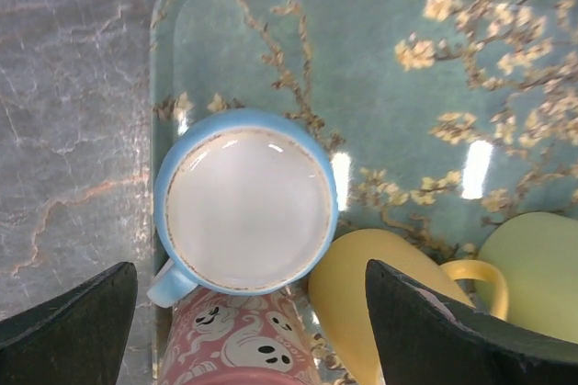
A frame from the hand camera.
- distance, fingertips to the blue-white mug seen at (x=243, y=187) (cm): 3.4
- L/R of the green mug seen at (x=565, y=261) w.r.t. gripper: right
